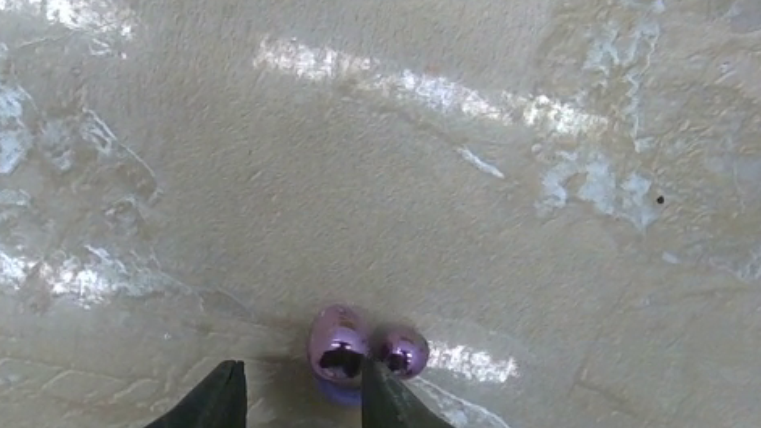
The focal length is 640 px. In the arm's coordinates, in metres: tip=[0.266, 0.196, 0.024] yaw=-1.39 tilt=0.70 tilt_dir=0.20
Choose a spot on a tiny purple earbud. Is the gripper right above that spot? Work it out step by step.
Tiny purple earbud: pixel (336, 346)
Going straight down, the gripper lands at: (303, 363)
Error right in the image ≈ 0.007 m
Error up in the image ≈ 0.007 m
Image right, in the arm's axes = (cos(yaw), sin(yaw)) = (cos(-1.39), sin(-1.39)) = (0.180, -0.984)
Image up, in the arm's axes = (-sin(yaw), cos(yaw)) = (0.984, 0.180)
Move = error right * image right + error up * image up = 0.007 * (0.180, -0.984) + 0.007 * (0.984, 0.180) = (0.008, -0.006) m
Target = tip + move = (0.266, 0.196) + (0.008, -0.006) = (0.274, 0.190) m
Length of the move = sqrt(0.008^2 + (-0.006)^2) = 0.010 m
Lined up (within 0.02 m)? 0.010 < 0.02, so yes
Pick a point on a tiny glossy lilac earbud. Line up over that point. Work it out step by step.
Tiny glossy lilac earbud: pixel (401, 349)
Going straight down, the gripper lands at: (303, 363)
Error right in the image ≈ 0.023 m
Error up in the image ≈ 0.005 m
Image right, in the arm's axes = (cos(yaw), sin(yaw)) = (cos(-1.39), sin(-1.39)) = (0.180, -0.984)
Image up, in the arm's axes = (-sin(yaw), cos(yaw)) = (0.984, 0.180)
Move = error right * image right + error up * image up = 0.023 * (0.180, -0.984) + 0.005 * (0.984, 0.180) = (0.009, -0.022) m
Target = tip + move = (0.266, 0.196) + (0.009, -0.022) = (0.275, 0.174) m
Length of the move = sqrt(0.009^2 + (-0.022)^2) = 0.024 m
Lined up before the move (within 0.02 m)? 0.024 >= 0.02, so no
